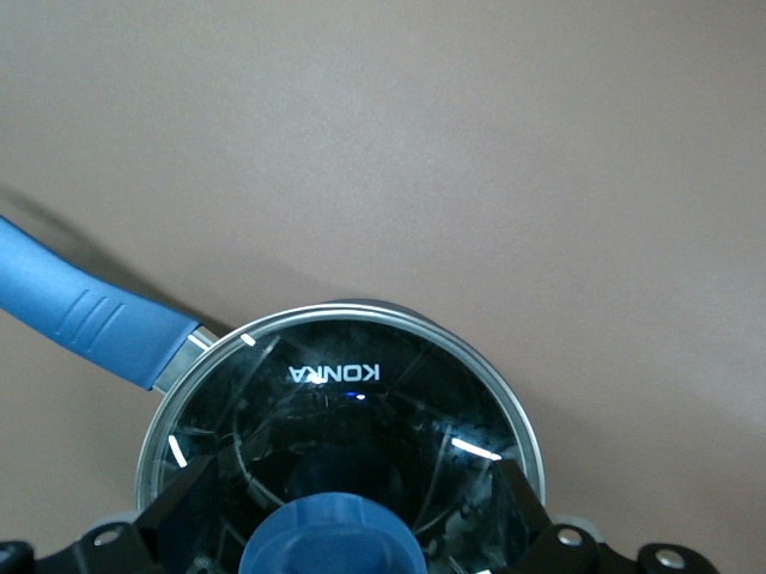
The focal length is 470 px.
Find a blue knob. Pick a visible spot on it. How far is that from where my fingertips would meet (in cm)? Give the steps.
Where the fingertips would meet: pixel (357, 467), depth ≈ 16.4 cm
Blue knob: pixel (330, 538), depth ≈ 14.8 cm
Ahead = object depth − fingertip depth = 14.8 − 16.4 = -1.6 cm
Right of the fingertips ≈ -0.8 cm
Down from the fingertips ≈ 1.7 cm
Total distance = √(ahead² + right² + down²) = √((-1.6)² + (-0.8)² + 1.7²) = 2.5 cm
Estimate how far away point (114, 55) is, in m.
0.258
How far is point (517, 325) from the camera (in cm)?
27.8
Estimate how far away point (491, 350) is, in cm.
28.0
